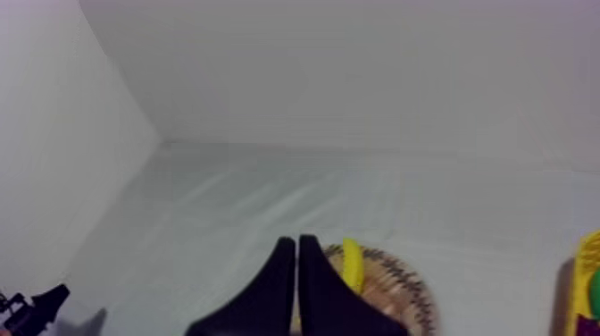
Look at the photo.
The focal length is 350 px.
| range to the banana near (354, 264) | 0.491 m |
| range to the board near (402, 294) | 0.467 m |
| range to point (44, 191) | 0.678 m |
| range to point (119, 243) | 0.724 m |
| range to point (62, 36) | 0.663 m |
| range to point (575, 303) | 0.293 m |
